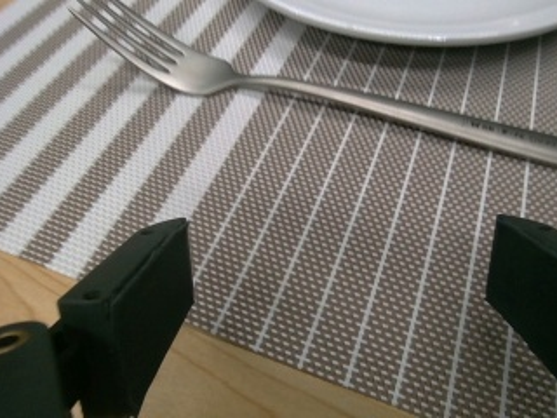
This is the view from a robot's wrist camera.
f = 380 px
**Can you estimate how far the spot at <265, 190> is from the spot at <70, 51>, in centimetres?**
12.3 centimetres

**Can you estimate how far the spot at <415, 283> is from the spot at <305, 93>, in centimetres?**
8.2 centimetres

**Can you estimate how far the spot at <289, 227> is from the spot at <411, 129>, in centimetres?**
6.0 centimetres

**Along the viewing direction, how far away is the spot at <415, 283>, in centimetres?**
11.0 centimetres

**Let me know the depth of the spot at <411, 129>. (Unit: centimetres)**
13.9 centimetres

**What's the depth to the spot at <305, 93>, in centimetres?**
14.7 centimetres

**What's the distance to the spot at <265, 190> from the camera position, in centimetres?**
13.1 centimetres

**Quick one: depth of the spot at <289, 227>, in centimetres?**
12.3 centimetres

